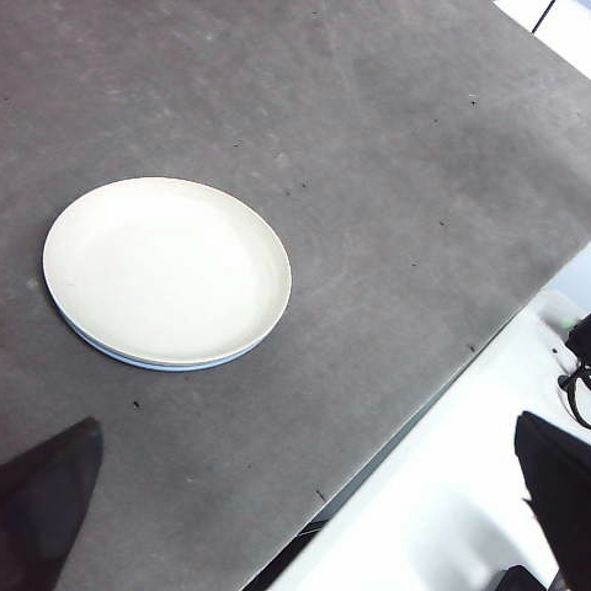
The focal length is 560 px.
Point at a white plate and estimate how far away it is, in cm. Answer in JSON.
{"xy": [165, 270], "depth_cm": 50.0}
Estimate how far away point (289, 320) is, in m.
0.512
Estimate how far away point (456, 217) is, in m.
0.657
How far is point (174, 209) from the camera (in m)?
0.530
